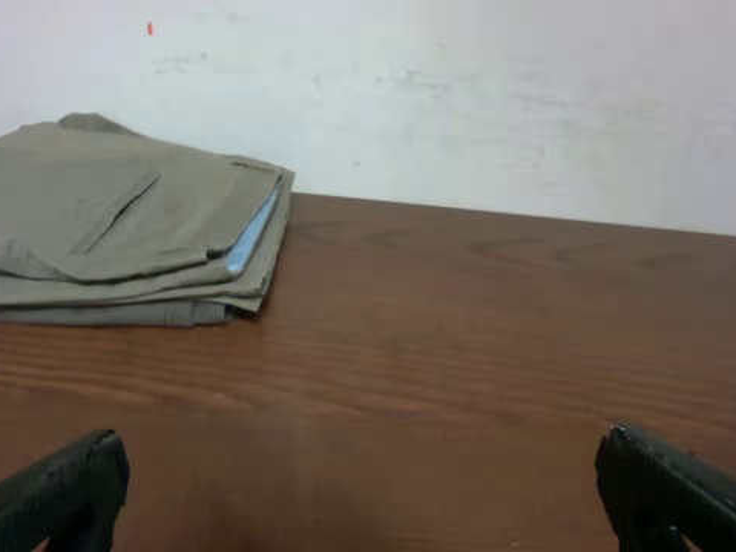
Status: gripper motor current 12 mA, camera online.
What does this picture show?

A stack of folded grey-green clothing sits at the left of a brown wooden surface against a white wall, with two dark gripper fingers at the bottom corners.

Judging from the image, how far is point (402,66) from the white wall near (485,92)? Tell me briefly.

Estimated: 96 mm.

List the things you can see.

Folded fabric, a wooden surface, a wall and two gripper fingers.

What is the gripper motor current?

The gripper motor current is 12 mA.

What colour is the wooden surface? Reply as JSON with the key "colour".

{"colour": "brown"}

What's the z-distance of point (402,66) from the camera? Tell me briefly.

Looks like 531 mm.

